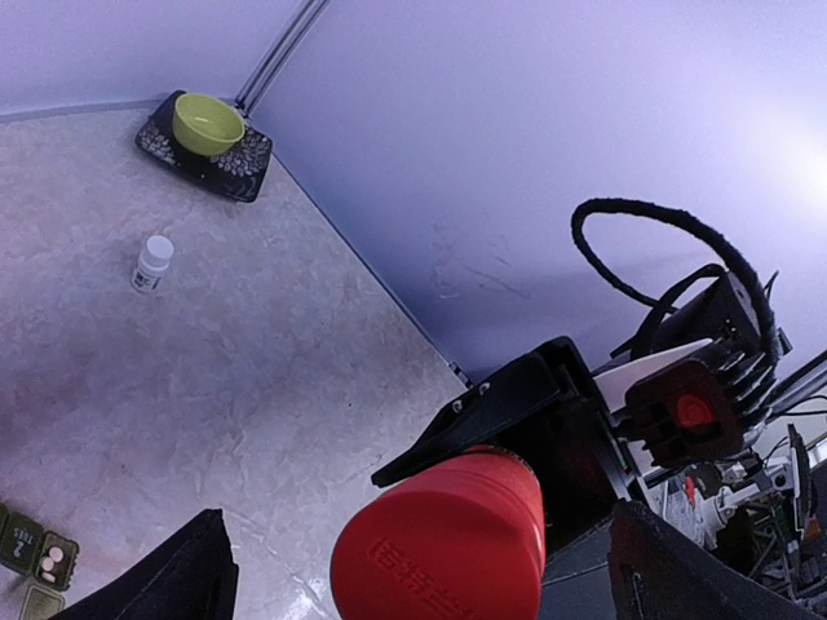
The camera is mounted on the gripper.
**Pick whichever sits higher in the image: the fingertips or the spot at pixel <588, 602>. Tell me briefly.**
The fingertips are higher in the image.

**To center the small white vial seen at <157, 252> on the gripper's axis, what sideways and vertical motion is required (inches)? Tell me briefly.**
You'd move 9.8 inches left and 1.4 inches down.

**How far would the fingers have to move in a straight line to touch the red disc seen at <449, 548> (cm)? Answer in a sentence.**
Measured at the fingertips, my distance to the red disc seen at <449, 548> is 0.7 centimetres.

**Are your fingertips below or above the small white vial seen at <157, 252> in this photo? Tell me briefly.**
In the photo, the fingertips are below the small white vial seen at <157, 252>.

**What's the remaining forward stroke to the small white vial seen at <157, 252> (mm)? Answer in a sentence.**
The forward offset of the small white vial seen at <157, 252> from the gripper's fingertips along the tool axis is 315 millimetres.

